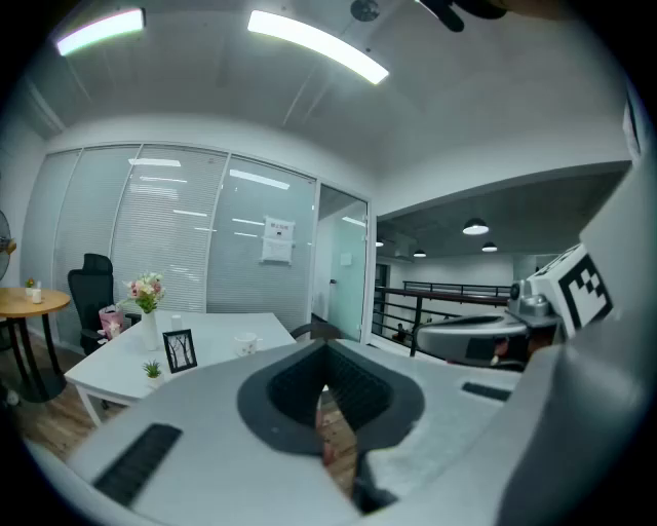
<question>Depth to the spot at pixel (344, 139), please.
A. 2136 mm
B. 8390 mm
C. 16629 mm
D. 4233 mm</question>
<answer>A.</answer>
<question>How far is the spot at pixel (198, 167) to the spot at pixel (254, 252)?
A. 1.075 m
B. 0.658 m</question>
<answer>A.</answer>
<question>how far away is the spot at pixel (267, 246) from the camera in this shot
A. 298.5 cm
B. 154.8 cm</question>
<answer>B.</answer>
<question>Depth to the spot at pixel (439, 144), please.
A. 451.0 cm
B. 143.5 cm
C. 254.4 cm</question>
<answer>B.</answer>
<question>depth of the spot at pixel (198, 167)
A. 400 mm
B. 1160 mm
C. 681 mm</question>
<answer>B.</answer>
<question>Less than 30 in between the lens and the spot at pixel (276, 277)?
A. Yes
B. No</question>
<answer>B.</answer>
